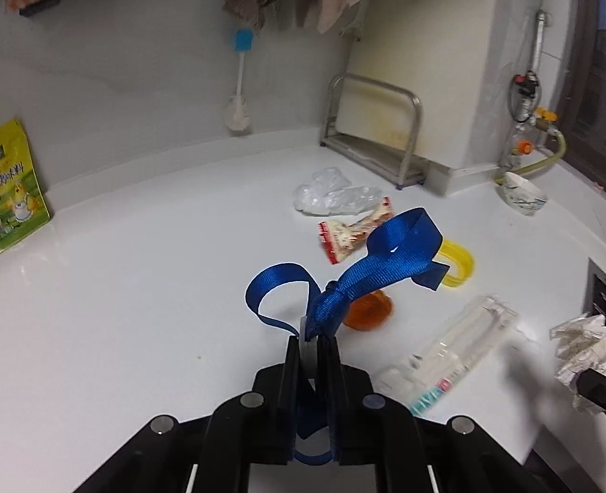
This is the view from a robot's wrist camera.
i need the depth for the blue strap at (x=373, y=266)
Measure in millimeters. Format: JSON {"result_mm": 114}
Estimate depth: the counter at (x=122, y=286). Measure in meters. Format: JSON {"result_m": 0.247}
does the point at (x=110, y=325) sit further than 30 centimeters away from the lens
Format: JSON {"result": false}
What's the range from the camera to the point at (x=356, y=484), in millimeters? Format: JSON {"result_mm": 138}
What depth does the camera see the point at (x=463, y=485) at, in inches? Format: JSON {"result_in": 1.5}
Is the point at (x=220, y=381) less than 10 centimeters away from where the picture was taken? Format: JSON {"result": false}
